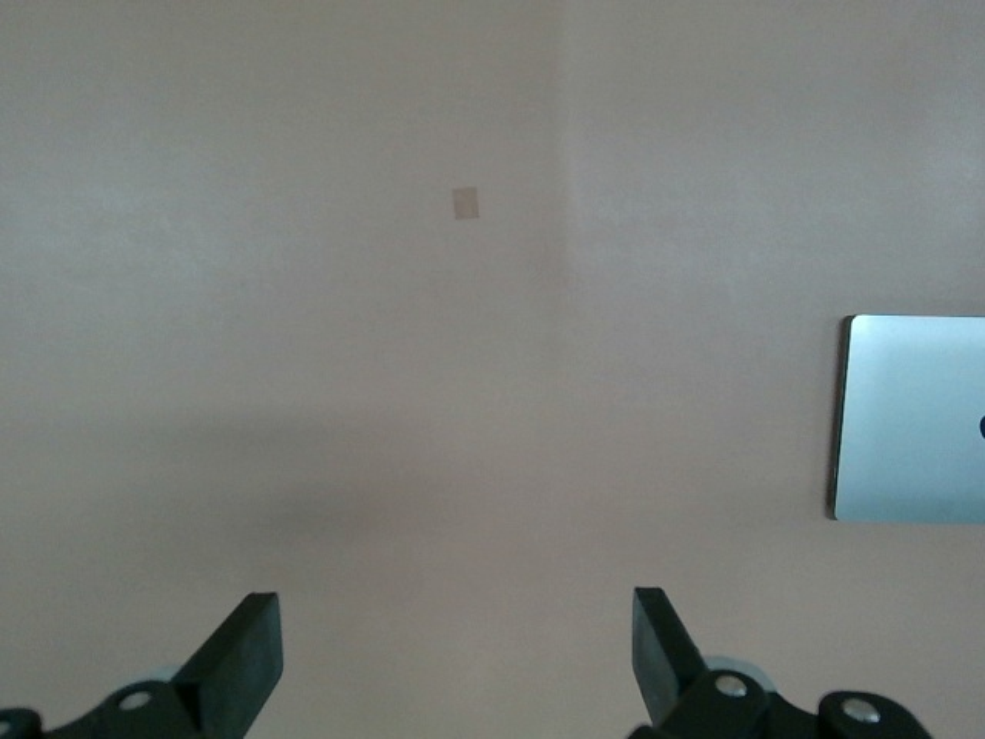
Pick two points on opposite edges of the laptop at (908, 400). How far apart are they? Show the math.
Actual size ≈ 20.9 cm
Endpoints: (908, 316), (908, 521)
Apparent size = 521 - 316 = 205 px
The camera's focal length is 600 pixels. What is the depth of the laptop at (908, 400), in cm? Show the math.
Depth = focal length * actual size / apparent size = 600 * 20.9 / 205 = 61.2 cm
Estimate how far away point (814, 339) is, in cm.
59.1
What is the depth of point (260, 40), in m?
0.561
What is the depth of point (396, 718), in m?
0.637
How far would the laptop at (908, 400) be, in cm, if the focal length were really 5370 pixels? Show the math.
Depth = focal length * actual size / apparent size = 5370 * 20.9 / 205 = 547.5 cm
